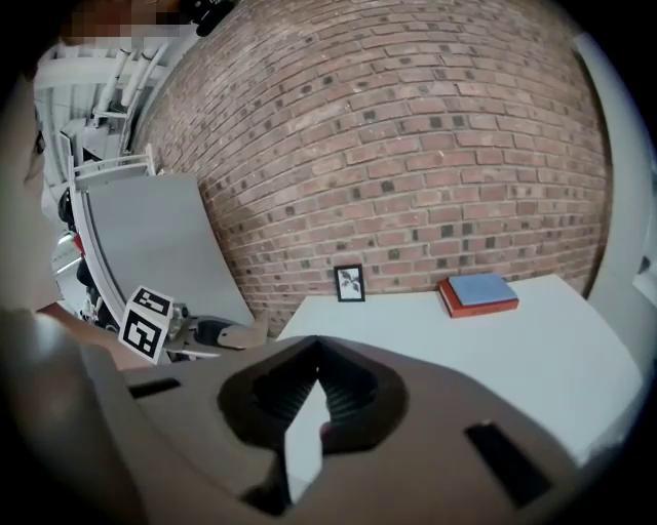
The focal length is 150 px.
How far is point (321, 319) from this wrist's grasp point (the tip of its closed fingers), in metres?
0.48

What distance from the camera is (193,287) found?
55.0 centimetres

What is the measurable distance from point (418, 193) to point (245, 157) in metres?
0.66

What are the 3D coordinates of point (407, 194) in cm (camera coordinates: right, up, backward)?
(26.1, 21.0, -43.3)

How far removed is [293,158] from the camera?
0.49 meters

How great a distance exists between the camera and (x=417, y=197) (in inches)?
16.78

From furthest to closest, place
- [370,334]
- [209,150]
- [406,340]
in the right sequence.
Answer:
[209,150], [370,334], [406,340]

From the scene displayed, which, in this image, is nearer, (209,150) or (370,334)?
(370,334)

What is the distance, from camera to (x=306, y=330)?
52.6 centimetres

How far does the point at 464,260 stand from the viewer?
0.45 meters

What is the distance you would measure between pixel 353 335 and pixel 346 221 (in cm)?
38.1

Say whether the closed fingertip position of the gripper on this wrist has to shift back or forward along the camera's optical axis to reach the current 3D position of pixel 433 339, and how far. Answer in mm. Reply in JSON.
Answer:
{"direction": "forward", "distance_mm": 240}

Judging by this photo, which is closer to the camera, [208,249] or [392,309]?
[392,309]

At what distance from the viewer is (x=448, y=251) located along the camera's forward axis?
1.500 ft

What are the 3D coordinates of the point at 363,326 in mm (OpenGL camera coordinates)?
(130, -215, -475)

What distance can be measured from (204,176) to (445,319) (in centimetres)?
118.3

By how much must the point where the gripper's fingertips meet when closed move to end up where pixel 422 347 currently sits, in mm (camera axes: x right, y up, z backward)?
(269, -177, -236)

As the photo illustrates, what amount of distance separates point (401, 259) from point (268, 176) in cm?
59.2

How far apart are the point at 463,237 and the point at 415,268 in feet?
0.66

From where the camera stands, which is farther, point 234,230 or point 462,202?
point 234,230

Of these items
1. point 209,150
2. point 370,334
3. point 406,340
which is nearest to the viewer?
point 406,340

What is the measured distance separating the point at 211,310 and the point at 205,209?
1.759 feet

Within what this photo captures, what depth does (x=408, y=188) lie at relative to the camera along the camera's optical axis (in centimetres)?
42.4

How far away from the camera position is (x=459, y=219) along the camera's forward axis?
40.5 cm

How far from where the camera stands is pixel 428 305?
468 mm

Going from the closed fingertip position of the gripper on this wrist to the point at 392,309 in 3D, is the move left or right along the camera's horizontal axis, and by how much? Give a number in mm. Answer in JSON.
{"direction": "right", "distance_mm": 249}

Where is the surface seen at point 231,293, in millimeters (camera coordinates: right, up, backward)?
(-485, -173, -736)
